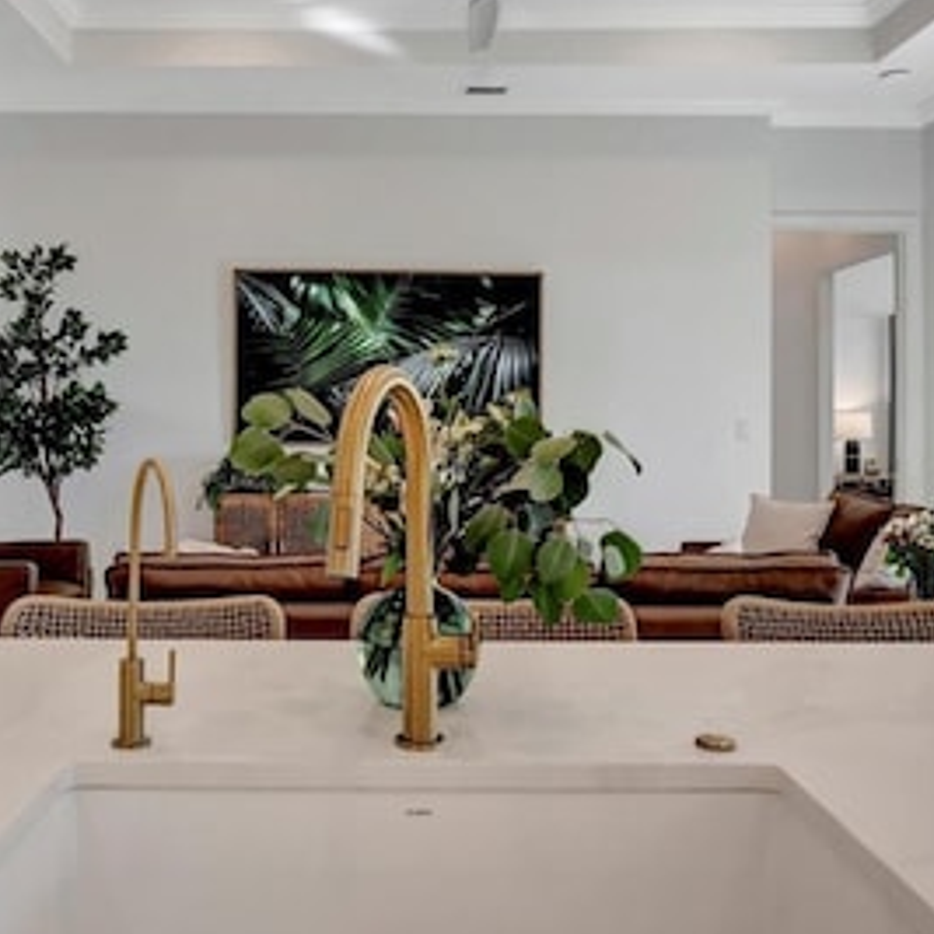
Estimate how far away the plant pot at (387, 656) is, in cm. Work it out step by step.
Endpoints: (398, 589), (398, 710)
True size ≈ 13.1 cm
Apparent size = 710 - 589 = 121 px
Focal length ≈ 1070 px
Depth = focal length * true size / apparent size = 1070 * 13.1 / 121 = 115.8 cm
